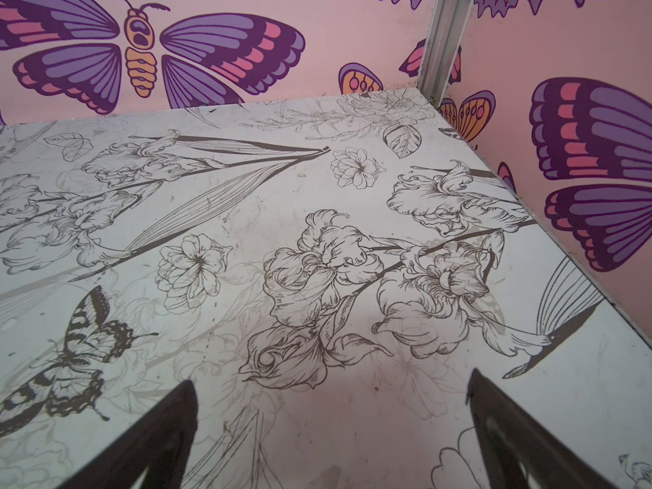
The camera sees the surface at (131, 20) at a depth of 12.4 inches.
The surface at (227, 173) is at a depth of 11.0 inches.
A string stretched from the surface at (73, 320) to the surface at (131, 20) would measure 12.6 inches.
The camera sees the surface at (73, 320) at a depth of 7.4 inches.
